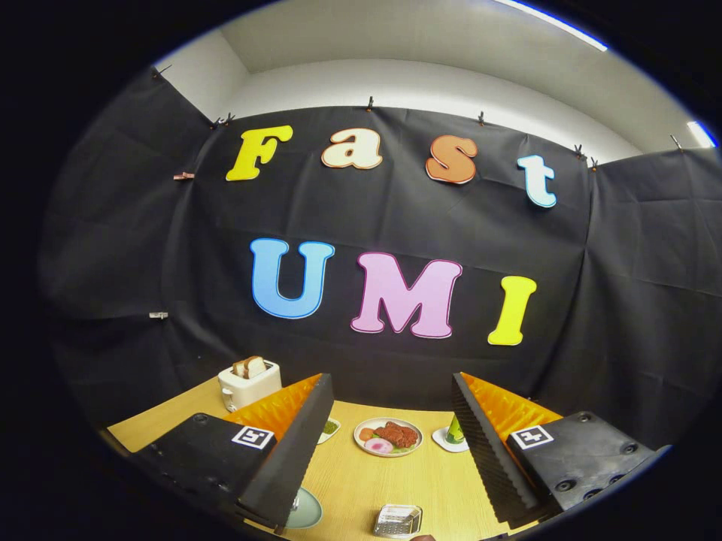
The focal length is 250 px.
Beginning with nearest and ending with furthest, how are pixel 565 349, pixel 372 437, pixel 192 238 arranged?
pixel 372 437 → pixel 565 349 → pixel 192 238

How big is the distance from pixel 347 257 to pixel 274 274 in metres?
0.28

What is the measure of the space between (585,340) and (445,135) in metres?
1.05

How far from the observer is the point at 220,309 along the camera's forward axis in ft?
2.95

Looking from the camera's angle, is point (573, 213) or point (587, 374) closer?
point (587, 374)

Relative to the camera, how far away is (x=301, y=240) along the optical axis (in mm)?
835

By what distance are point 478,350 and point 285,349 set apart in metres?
0.70

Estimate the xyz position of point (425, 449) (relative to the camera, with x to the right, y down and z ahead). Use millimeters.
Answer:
(156, 577, 496)

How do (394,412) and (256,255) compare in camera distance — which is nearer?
(394,412)

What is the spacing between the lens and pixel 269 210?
85.7 centimetres

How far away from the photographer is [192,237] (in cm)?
92.5

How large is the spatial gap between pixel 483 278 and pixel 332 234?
1.732ft

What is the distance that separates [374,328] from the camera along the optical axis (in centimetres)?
79.7

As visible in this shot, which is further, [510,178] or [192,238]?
[192,238]

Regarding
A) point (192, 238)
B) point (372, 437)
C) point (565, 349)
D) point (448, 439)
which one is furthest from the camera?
point (192, 238)

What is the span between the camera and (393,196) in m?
0.79

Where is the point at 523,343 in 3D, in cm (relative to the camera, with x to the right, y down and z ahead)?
(58.1, 30.1, 71.3)

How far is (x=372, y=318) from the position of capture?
2.619 ft

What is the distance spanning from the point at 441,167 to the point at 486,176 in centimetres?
16.5

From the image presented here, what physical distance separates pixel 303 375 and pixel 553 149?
148.9cm

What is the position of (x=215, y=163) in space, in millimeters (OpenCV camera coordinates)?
(-713, -579, 913)

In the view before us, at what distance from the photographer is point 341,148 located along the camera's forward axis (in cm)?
81.8

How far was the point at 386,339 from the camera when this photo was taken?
2.599 ft
